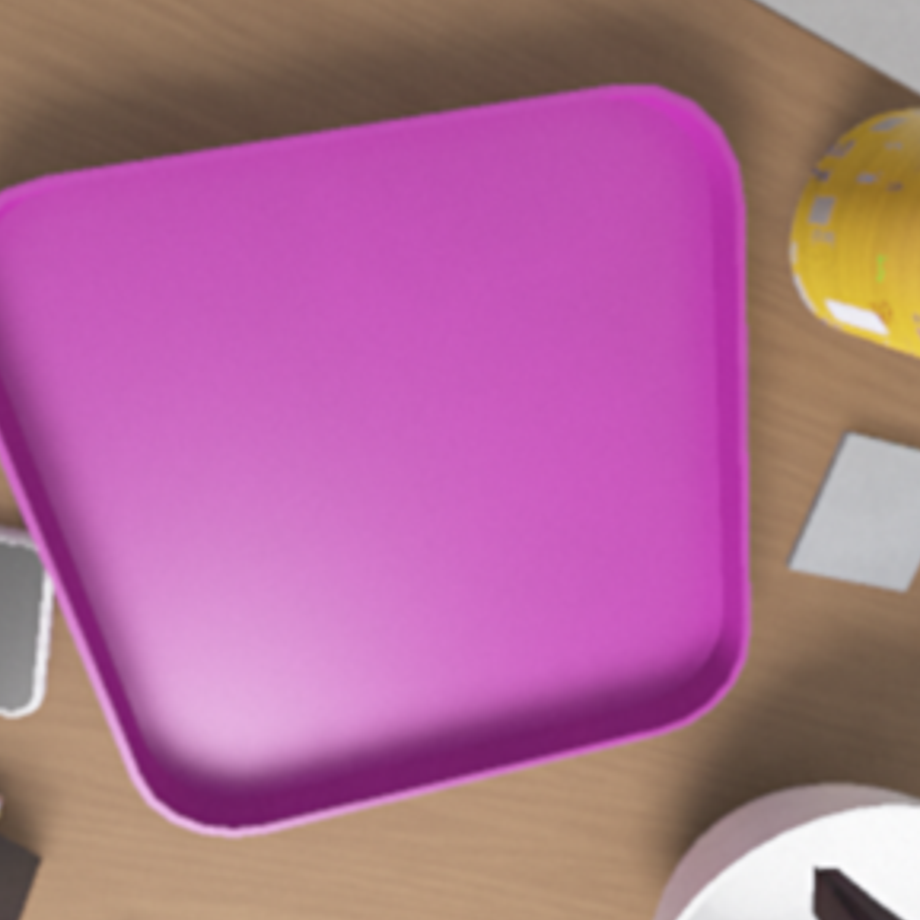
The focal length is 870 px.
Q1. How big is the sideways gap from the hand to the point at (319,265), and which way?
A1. Left: 4 cm.

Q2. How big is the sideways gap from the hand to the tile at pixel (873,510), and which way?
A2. Right: 17 cm.

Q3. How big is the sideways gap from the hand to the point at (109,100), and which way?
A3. Left: 10 cm.

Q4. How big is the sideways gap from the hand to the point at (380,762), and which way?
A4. Left: 3 cm.

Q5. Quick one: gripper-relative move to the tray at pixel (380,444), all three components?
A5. Left: 3 cm, up: 5 cm, forward: 21 cm.

